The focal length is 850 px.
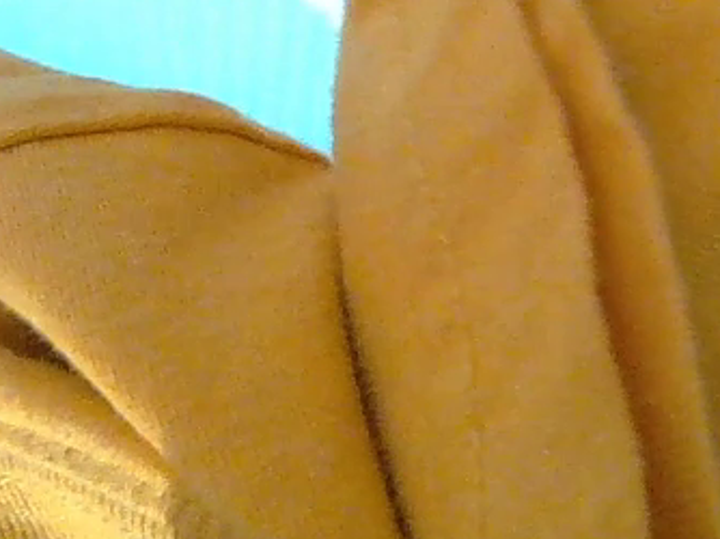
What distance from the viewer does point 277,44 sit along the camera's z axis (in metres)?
0.260

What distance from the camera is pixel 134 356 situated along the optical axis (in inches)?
2.85

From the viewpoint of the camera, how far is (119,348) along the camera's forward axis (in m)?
0.073

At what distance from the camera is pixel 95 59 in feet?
0.827

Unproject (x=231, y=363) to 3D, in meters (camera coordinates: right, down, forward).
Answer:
(-0.010, 0.008, 0.071)

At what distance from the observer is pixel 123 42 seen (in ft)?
0.817

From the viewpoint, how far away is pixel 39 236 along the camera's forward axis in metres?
0.077

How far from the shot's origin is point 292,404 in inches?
2.73

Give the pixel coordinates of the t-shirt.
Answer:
[645, 313]

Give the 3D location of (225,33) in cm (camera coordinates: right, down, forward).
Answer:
(-3.9, -6.9, 25.3)

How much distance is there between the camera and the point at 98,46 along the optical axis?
24.9 centimetres
